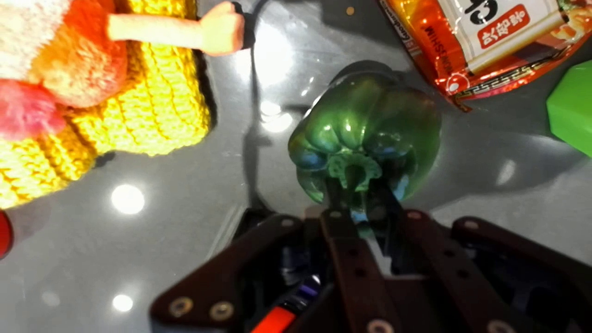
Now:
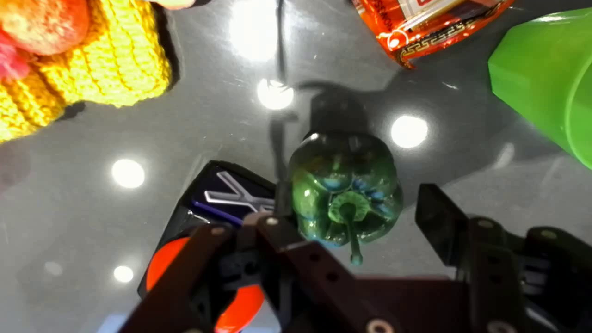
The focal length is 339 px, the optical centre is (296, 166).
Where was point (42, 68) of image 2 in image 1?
[75, 119]
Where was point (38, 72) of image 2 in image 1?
[70, 123]
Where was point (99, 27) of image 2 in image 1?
[136, 75]
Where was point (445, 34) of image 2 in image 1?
[508, 77]
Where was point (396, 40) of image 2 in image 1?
[455, 84]
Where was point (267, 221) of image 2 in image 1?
on the gripper
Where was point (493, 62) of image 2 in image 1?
[554, 104]
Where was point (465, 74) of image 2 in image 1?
[522, 114]
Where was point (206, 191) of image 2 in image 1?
hidden
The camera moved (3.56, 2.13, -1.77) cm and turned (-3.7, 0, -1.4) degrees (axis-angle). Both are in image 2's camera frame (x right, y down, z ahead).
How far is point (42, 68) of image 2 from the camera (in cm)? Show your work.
In image 1: (75, 119)
Lens distortion: small
Without the rotation = (75, 119) rotated by (3.7, 0, 1.4) degrees = (74, 91)
Shift in x = 74 - 42 = 32 px
Pixels from centre = 74 - 296 = -222 px
Depth = (focal length * move right - pixels from centre * move ahead) / shift = (339 * 3.56 - (-222) * (-1.77)) / 32 = (1206.84 - 392.94) / 32 = 813.9 / 32 = 25.4 cm
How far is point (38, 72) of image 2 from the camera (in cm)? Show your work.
In image 1: (70, 123)
Lens distortion: small
Without the rotation = (70, 123) rotated by (3.7, 0, 1.4) degrees = (69, 95)
Shift in x = 69 - 38 = 31 px
Pixels from centre = 69 - 296 = -227 px
Depth = (focal length * move right - pixels from centre * move ahead) / shift = (339 * 3.56 - (-227) * (-1.77)) / 31 = (1206.84 - 401.79) / 31 = 805.05 / 31 = 26.0 cm
